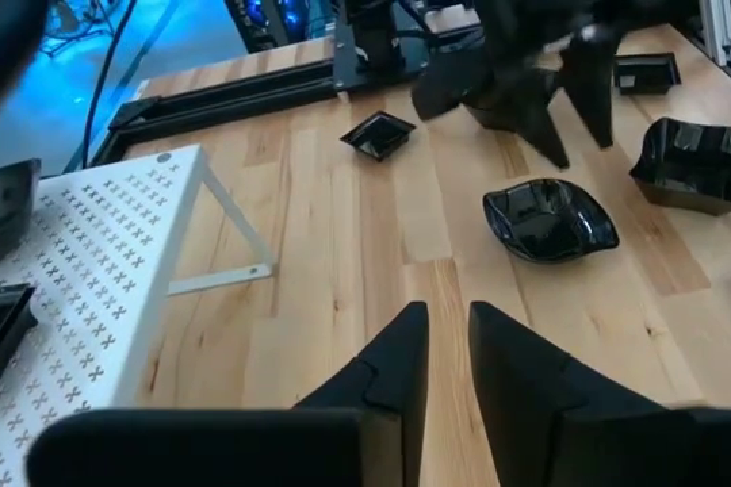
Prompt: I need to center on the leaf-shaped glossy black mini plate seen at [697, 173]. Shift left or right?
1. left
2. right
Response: 2

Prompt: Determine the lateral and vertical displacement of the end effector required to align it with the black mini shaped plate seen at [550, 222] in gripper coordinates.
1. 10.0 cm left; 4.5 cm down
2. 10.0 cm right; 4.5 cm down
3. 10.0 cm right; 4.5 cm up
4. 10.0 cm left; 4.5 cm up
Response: 2

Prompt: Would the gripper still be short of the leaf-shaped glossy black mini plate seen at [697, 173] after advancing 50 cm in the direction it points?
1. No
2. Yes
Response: 1

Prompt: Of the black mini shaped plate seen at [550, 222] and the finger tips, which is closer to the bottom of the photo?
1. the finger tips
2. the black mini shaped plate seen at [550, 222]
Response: 1

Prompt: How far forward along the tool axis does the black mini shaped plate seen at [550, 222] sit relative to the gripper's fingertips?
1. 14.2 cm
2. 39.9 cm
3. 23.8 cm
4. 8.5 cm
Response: 3

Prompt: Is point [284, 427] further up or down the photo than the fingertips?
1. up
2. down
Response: 2

